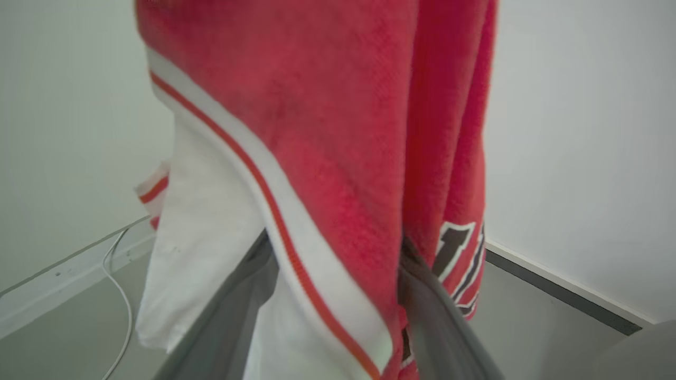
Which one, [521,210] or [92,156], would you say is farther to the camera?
[521,210]

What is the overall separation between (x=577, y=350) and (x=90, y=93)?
3.342ft

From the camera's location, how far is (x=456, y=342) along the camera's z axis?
6.0 cm

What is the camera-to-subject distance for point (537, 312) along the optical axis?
1.866 feet

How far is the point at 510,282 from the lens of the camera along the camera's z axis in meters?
0.633

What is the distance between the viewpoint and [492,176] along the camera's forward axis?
610mm

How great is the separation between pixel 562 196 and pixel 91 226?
3.027 ft

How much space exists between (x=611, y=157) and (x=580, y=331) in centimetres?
37.2

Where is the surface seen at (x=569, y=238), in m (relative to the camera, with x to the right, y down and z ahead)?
(0.517, 0.062, 0.547)

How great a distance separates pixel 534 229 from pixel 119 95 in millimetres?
892

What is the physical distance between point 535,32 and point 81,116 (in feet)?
2.556

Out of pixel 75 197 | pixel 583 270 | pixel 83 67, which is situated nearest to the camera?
pixel 83 67

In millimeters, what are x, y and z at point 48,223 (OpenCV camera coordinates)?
(-468, 21, 395)

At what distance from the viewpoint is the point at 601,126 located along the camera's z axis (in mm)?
425

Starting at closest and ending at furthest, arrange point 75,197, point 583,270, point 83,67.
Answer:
point 83,67 → point 75,197 → point 583,270

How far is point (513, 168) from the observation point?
0.567 m

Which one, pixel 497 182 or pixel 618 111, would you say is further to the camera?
pixel 497 182

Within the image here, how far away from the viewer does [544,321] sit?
0.552 meters

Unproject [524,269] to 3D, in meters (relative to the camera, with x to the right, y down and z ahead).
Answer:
(0.493, 0.154, 0.656)

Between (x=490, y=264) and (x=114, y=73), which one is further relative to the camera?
(x=490, y=264)

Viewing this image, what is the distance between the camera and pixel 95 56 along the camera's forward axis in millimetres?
382

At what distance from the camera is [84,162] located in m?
0.420

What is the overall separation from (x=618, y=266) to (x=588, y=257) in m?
0.053
